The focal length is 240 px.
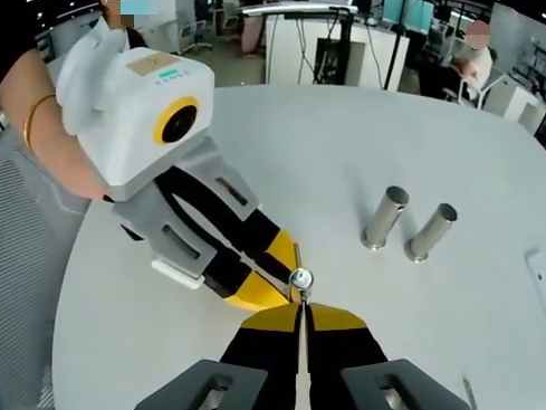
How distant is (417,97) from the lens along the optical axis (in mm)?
441

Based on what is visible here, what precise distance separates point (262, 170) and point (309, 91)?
24.8 cm

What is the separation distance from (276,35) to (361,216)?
66.22 inches

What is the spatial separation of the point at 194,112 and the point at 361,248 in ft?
0.58

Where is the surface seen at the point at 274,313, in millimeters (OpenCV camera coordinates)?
(0, 51, 103)

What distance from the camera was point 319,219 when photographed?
0.743 ft

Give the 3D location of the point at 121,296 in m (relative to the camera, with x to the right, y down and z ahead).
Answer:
(-0.140, 0.083, 0.172)

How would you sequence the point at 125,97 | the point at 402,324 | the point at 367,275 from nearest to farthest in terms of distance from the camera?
the point at 125,97 → the point at 402,324 → the point at 367,275

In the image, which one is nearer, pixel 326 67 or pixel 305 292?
pixel 305 292

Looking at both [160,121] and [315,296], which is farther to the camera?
[315,296]

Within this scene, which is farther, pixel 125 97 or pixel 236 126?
pixel 236 126

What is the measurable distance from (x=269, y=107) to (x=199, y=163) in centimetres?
26.3

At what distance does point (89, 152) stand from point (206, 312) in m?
0.14

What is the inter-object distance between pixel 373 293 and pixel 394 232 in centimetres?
7.0

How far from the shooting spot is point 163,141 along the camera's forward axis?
101 millimetres

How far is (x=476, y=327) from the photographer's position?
0.14 meters

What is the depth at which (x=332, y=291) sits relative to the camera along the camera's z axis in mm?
180

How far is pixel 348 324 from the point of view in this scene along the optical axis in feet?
0.27

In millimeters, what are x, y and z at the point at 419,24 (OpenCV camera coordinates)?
(968, -1240, 1027)

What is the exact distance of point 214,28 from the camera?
11.836ft

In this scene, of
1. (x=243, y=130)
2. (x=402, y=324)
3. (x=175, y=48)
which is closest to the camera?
(x=402, y=324)

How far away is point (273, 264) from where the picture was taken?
150 millimetres

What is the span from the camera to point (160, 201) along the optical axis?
5.00 inches
